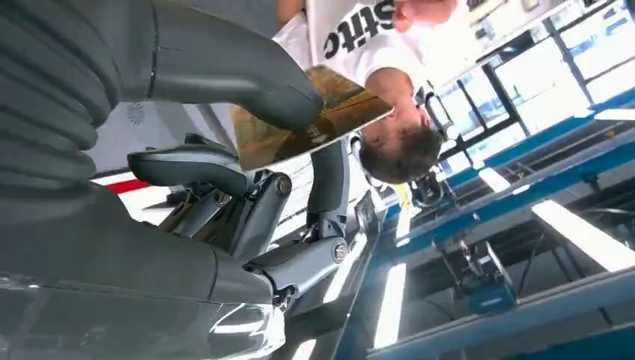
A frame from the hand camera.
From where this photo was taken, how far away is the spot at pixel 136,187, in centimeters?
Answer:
121.8 centimeters.
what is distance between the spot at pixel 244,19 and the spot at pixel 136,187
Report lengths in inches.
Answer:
59.7 inches.
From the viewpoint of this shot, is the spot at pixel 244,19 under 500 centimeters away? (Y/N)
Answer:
Y.
